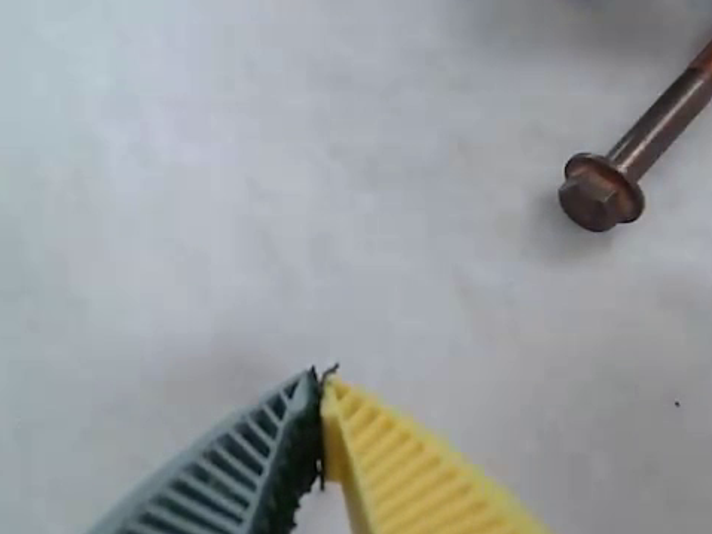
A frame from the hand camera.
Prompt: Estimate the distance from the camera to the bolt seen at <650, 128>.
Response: The depth is 15.4 centimetres.

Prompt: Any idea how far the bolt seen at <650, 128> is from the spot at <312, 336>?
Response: Roughly 9.3 centimetres.

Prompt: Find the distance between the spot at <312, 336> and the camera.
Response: 16.9 centimetres, roughly.

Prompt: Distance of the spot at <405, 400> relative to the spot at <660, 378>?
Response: Close to 5.8 centimetres.

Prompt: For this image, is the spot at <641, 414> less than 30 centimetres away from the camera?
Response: Yes

